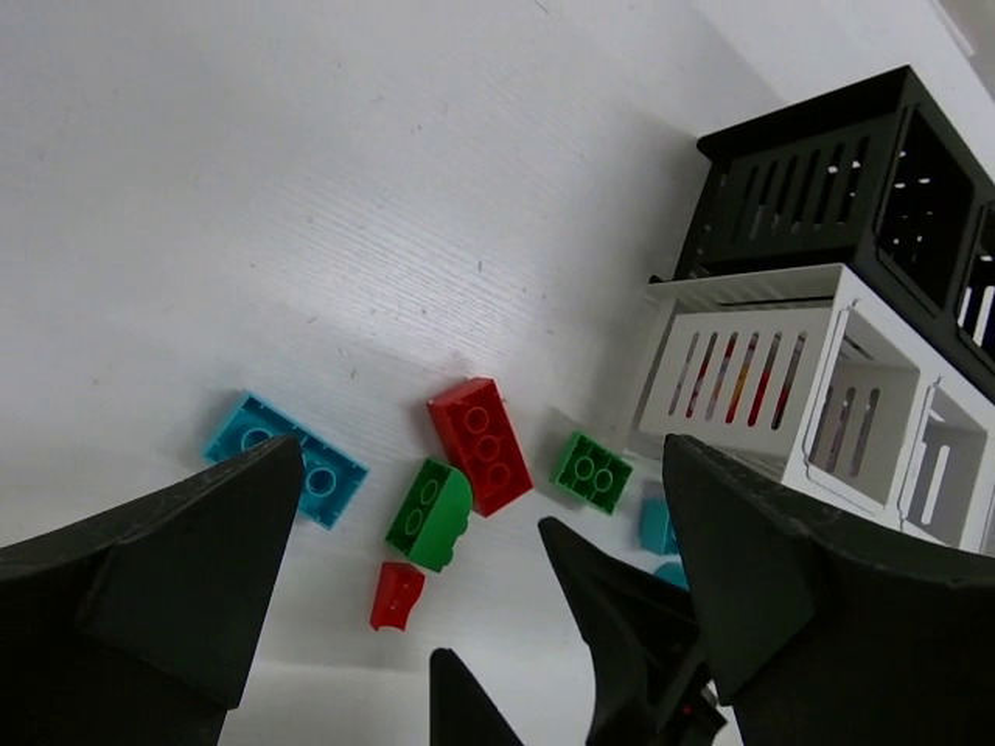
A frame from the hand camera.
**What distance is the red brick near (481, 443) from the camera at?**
12.3 inches

